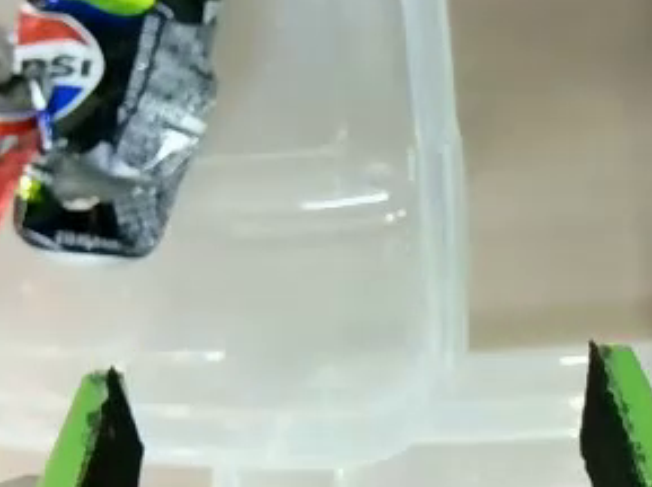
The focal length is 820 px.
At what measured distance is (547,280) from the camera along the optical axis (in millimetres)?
396

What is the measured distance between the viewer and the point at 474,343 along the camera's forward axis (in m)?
0.42

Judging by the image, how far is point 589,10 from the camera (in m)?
0.34

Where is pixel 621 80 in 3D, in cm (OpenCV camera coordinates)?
(13.4, -7.3, 34.9)

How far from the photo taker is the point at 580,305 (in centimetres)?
39.7

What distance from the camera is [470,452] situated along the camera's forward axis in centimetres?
44.7

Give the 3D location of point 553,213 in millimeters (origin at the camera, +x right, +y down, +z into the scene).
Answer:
(109, -14, 381)

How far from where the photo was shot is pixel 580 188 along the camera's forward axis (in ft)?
1.23

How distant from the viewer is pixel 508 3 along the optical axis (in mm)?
349

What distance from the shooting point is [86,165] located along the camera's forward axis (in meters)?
0.25

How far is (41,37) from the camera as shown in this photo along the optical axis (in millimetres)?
226
